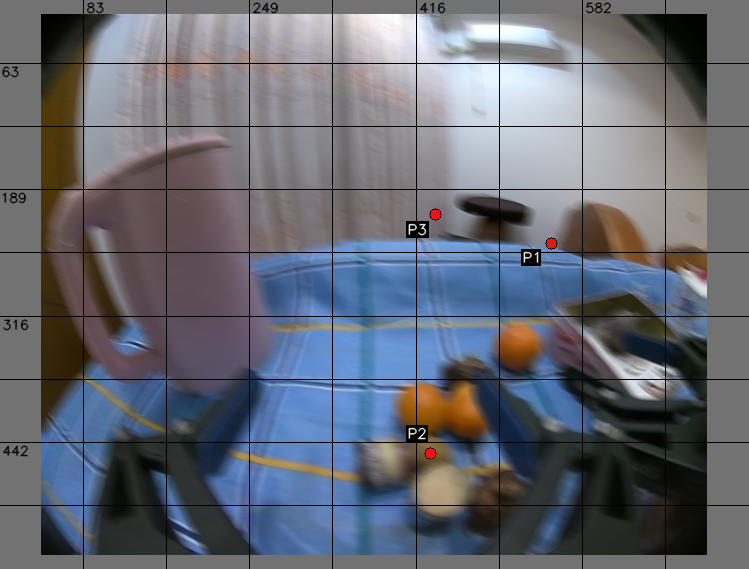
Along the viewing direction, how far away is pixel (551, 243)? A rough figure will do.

2.0 meters

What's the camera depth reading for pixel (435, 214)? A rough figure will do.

2.1 meters

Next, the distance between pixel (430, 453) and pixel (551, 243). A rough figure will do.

2.6 meters

